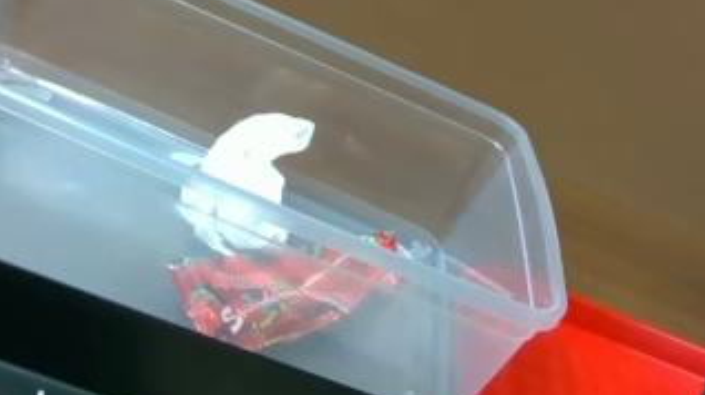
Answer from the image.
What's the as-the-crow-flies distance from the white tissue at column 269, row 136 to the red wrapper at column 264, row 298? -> 12.3 centimetres
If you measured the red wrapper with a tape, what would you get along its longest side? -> 7.4 centimetres
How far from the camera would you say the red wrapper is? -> 27.6 centimetres
